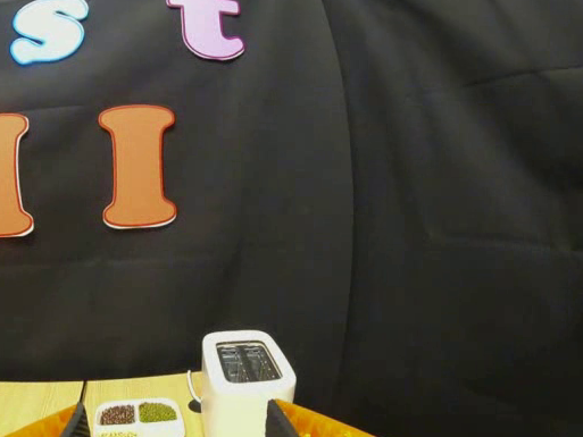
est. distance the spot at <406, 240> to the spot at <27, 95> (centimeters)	94.8
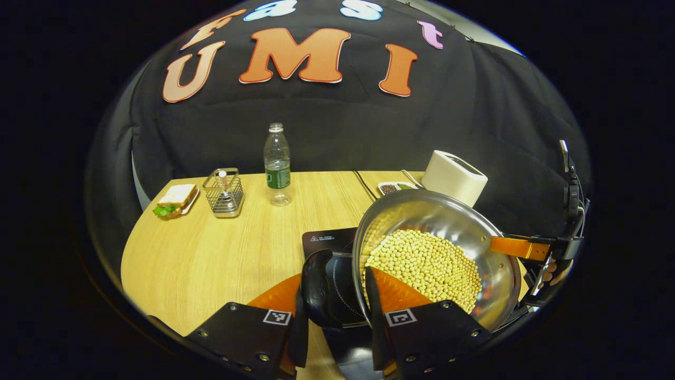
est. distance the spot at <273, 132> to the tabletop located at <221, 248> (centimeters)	31.6
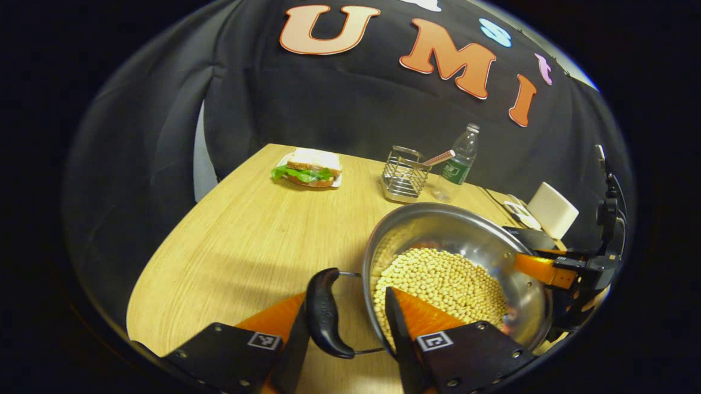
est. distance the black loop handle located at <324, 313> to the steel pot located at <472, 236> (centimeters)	25.3
